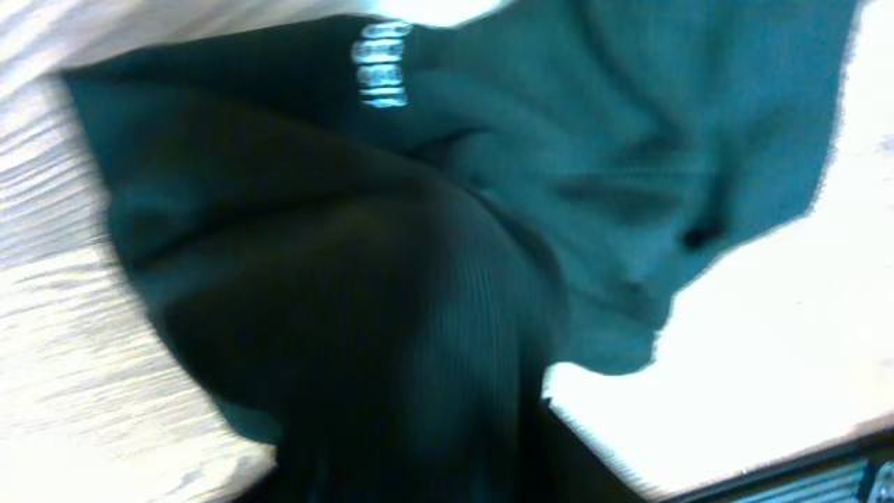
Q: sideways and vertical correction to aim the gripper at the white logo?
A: Left by 2.8 centimeters / up by 6.4 centimeters.
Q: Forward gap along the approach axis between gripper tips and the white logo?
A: 12.8 centimeters.
